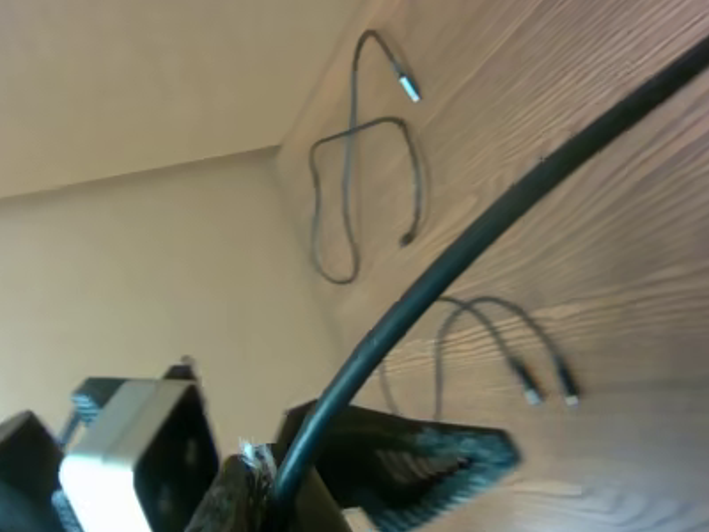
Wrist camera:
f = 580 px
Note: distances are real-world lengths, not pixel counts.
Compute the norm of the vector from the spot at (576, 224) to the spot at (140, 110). about 52.4cm
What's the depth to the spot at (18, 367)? about 81.8cm
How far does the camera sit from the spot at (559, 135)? about 46.6cm
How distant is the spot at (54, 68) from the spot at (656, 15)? about 52.6cm
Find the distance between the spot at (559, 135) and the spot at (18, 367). about 79.8cm
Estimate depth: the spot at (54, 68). about 55.9cm
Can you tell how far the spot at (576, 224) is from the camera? about 47.4cm
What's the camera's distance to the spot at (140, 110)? about 70.3cm
